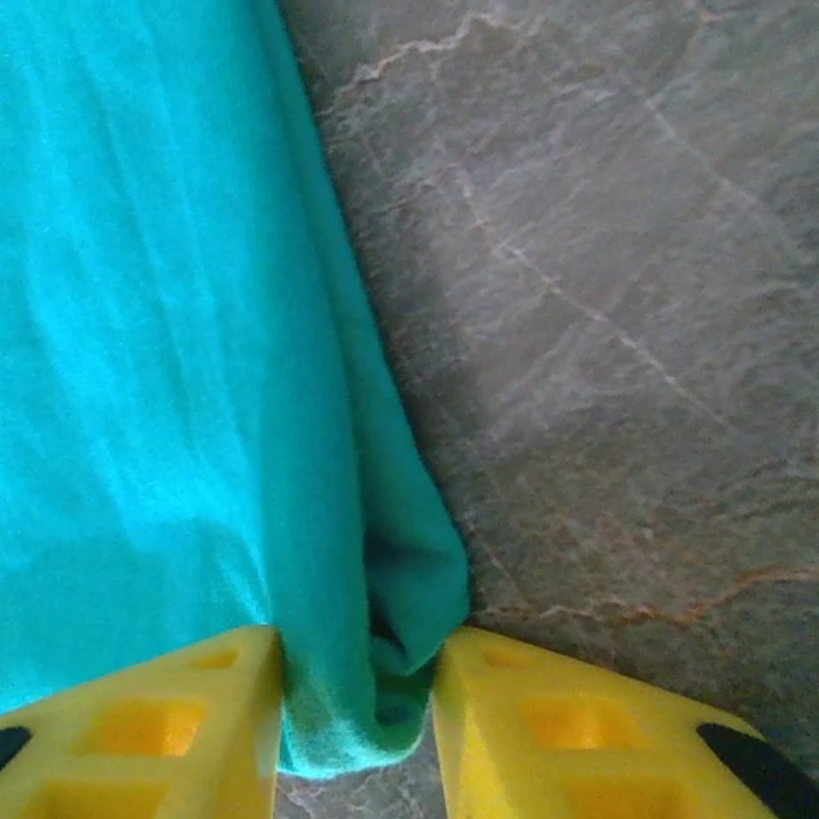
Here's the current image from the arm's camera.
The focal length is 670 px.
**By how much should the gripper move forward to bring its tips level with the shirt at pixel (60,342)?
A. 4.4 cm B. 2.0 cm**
A

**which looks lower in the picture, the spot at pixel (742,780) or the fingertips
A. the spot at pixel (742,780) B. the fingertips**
A

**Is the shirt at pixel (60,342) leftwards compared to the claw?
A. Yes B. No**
A

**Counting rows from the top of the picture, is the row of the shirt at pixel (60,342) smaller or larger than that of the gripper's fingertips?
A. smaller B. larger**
A

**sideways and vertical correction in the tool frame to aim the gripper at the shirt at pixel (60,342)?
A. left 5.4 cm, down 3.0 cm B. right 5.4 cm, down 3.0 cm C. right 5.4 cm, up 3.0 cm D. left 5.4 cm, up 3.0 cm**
D

